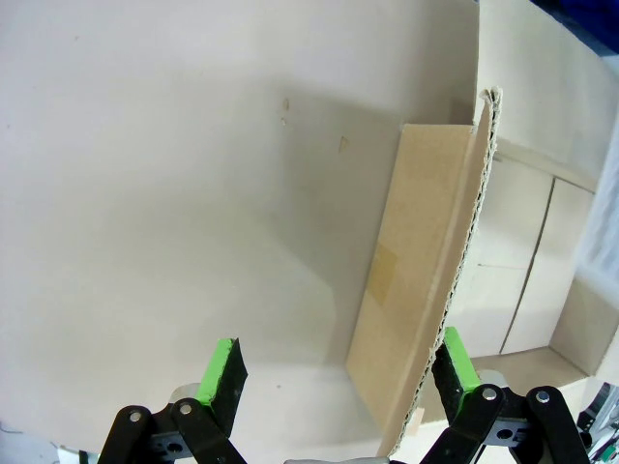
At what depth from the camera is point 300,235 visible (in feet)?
1.002

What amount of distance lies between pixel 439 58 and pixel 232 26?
191 millimetres

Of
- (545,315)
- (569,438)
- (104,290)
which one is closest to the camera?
(569,438)

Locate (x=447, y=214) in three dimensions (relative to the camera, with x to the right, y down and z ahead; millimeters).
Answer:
(89, -15, 215)

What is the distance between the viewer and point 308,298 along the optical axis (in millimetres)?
325

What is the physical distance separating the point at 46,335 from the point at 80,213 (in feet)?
0.456

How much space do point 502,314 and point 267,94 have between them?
37.5 cm

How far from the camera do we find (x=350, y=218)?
1.024 feet

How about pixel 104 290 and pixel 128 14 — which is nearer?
pixel 128 14

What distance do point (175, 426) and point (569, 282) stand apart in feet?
1.778

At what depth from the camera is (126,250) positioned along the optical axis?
0.274 metres

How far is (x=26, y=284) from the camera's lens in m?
0.255

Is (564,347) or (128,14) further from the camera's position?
(564,347)

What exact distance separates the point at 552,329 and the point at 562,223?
17.6 cm

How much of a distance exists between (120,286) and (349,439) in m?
0.330

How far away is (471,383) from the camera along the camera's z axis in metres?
0.099

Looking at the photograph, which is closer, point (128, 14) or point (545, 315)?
point (128, 14)

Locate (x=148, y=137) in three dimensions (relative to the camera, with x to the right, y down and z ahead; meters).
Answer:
(-0.129, -0.080, 0.254)

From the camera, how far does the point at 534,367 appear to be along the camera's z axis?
38.8 centimetres

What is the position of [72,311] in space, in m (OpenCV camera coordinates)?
(-0.224, 0.070, 0.274)

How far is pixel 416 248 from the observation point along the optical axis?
25.5 cm

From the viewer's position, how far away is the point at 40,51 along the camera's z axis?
0.676ft

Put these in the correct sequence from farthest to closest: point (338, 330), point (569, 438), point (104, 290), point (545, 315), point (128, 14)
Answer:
point (545, 315) → point (338, 330) → point (104, 290) → point (128, 14) → point (569, 438)
